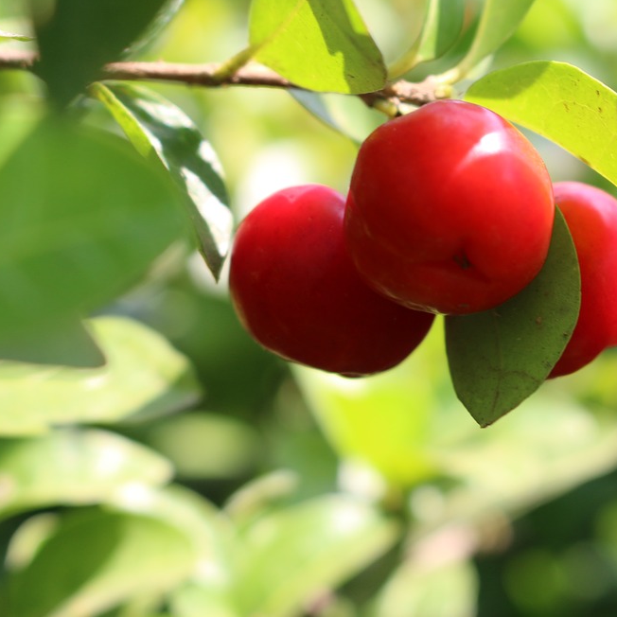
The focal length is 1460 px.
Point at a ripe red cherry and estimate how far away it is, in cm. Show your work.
Location: (448, 210)
Endpoints: (433, 103), (467, 311)
Size in pixels = sqrt((467 - 433)^2 + (311 - 103)^2) = 211 px
True size: about 2.1 cm
Depth = focal length * true size / size in pixels = 1460 * 2.1 / 211 = 14.5 cm
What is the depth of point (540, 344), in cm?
14.7
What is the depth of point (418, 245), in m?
0.145
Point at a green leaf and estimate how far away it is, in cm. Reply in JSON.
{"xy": [616, 151], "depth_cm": 14.9}
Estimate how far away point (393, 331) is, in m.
0.164
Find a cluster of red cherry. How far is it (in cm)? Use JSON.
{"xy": [430, 246], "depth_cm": 14.5}
